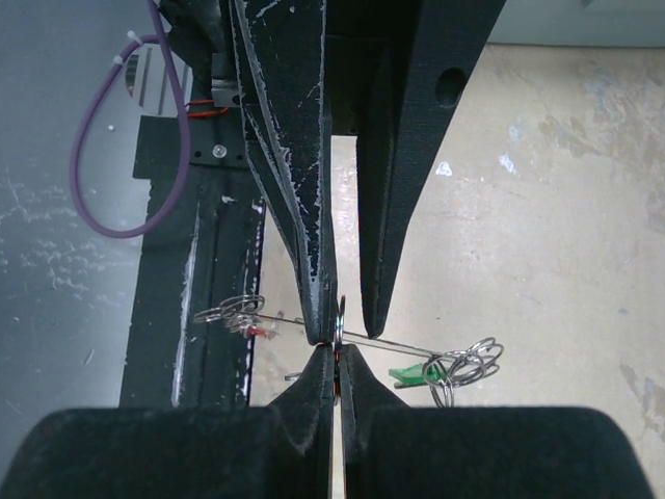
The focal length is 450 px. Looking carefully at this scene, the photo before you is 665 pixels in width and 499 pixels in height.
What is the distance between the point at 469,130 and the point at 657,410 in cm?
33.8

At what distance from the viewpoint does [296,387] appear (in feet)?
0.32

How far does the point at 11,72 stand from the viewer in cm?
45.1

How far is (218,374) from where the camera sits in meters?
0.41

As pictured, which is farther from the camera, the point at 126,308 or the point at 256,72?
the point at 126,308

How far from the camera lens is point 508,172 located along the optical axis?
471 millimetres

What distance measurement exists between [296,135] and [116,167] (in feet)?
1.26

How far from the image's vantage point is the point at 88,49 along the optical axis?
0.46m

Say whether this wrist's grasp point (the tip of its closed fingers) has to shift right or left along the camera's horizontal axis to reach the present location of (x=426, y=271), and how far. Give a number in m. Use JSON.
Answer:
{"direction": "right", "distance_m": 0.091}

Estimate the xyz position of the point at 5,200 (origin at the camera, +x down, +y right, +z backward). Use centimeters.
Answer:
(-4.6, -30.5, -42.6)

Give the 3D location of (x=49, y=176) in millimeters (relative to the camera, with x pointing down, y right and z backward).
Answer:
(-70, -269, -433)

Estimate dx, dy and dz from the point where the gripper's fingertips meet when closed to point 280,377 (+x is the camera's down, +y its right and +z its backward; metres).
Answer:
(0.090, -0.050, -0.269)

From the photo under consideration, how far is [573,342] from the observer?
439 millimetres

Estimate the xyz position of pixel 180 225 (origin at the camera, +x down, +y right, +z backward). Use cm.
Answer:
(-2.3, -14.4, -43.2)

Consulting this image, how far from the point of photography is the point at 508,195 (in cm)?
46.6

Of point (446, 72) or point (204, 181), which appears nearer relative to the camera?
point (446, 72)

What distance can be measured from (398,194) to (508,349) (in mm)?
365

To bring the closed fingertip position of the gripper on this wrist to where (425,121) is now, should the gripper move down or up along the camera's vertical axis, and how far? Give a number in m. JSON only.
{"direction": "up", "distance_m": 0.061}

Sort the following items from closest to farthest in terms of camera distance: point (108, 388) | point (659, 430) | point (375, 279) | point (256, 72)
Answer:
point (256, 72), point (375, 279), point (108, 388), point (659, 430)

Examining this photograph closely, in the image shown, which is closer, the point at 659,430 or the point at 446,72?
the point at 446,72

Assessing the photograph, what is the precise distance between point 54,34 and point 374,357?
0.45 m

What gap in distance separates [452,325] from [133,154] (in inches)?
13.86

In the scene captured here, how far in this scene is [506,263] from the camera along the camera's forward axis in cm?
45.1

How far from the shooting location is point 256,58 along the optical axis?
103mm

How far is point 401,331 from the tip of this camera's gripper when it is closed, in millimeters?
295

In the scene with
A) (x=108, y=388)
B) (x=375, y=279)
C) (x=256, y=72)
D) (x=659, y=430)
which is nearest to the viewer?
(x=256, y=72)
